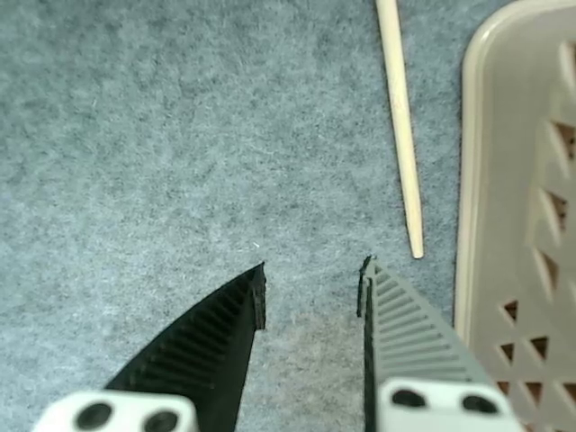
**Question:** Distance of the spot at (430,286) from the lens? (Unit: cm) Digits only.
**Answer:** 16.0

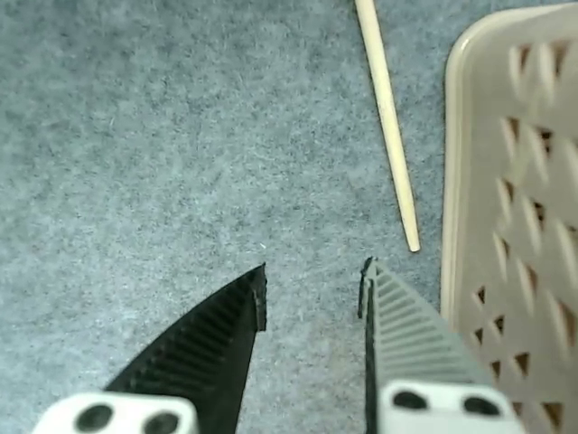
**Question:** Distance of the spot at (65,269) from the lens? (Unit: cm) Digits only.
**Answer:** 17.2

